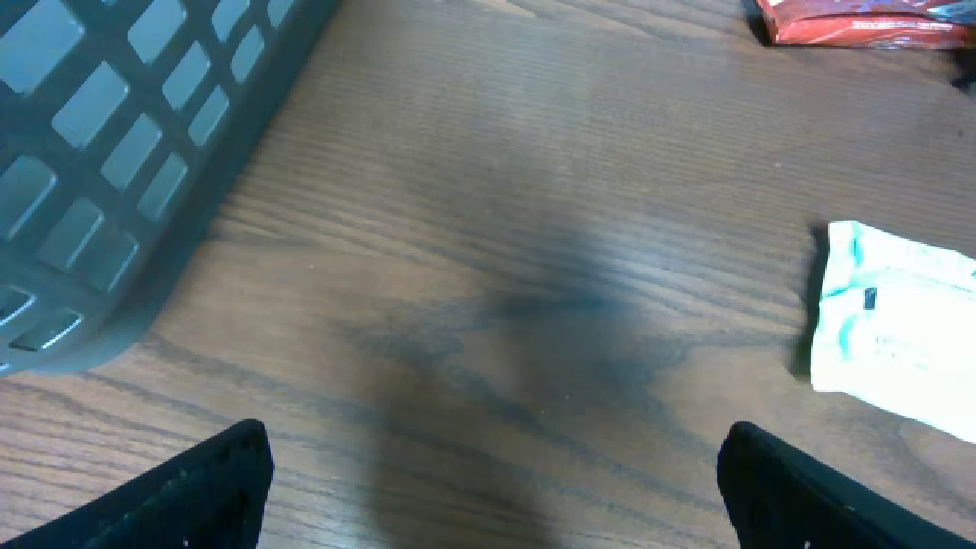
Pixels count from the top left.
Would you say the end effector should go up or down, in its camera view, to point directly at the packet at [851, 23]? up
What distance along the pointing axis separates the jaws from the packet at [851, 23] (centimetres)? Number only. 26.3
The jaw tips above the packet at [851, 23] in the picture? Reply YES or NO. NO
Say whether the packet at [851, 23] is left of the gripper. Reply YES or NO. NO
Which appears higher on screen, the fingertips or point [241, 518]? the fingertips
